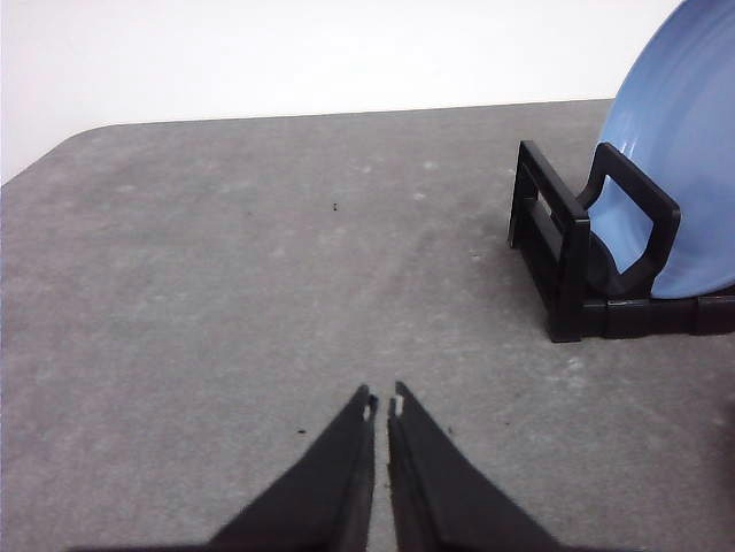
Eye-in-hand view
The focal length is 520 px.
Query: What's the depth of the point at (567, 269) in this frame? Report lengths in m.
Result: That's 0.282 metres.
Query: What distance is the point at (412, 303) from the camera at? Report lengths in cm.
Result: Roughly 34.3 centimetres.
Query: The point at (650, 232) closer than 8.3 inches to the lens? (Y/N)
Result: N
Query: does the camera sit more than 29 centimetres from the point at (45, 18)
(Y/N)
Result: Y
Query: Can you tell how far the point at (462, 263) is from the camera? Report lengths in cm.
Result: That's 38.1 centimetres.
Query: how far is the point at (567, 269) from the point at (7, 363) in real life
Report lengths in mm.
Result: 329 millimetres or so.
